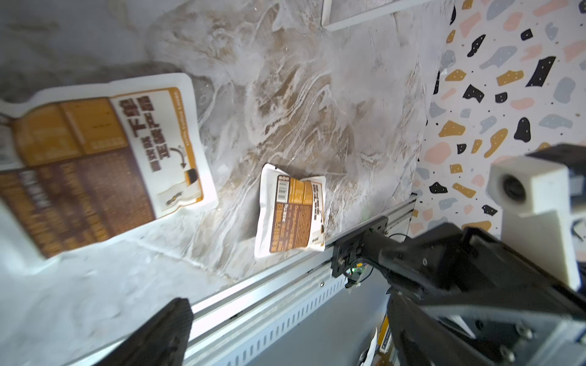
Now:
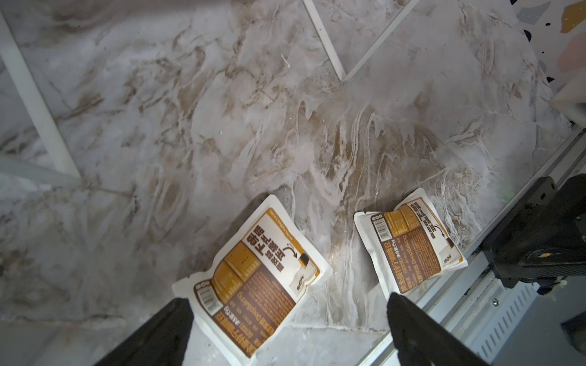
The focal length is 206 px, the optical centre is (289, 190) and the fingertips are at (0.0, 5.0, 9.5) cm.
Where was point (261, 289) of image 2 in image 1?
[112, 178]
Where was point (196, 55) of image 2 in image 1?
out of view
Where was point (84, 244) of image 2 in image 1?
out of view
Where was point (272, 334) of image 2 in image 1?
[102, 242]
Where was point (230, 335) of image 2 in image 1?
[21, 216]
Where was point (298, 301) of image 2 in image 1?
[160, 218]
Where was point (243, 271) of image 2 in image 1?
[90, 139]
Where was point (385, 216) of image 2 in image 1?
[291, 180]
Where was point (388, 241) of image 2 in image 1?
[282, 204]
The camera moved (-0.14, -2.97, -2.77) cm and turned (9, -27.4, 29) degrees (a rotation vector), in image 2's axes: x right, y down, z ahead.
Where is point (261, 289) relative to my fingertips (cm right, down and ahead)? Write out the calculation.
Match in image 1: (112, 178)
Lens distortion: small, but non-square pixels can throw off triangulation
Depth by eye ≈ 17.6 cm
Right of the camera ≈ -2.4 cm
Down from the camera ≈ 7.9 cm
From the fingertips = (right, down, depth) - fingertips = (-2.4, 7.9, 17.6) - (0.0, 5.0, 9.5) = (-2.4, 2.9, 8.1) cm
Between the fingers? no
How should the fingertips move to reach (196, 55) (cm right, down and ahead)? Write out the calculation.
Match in image 1: out of view, so can't triangulate
Depth by eye ≈ 20.5 cm
Right of the camera ≈ -9.3 cm
Down from the camera ≈ -12.6 cm
From the fingertips = (right, down, depth) - fingertips = (-9.3, -12.6, 20.5) - (0.0, 5.0, 9.5) = (-9.3, -17.6, 11.0) cm
Between the fingers? no
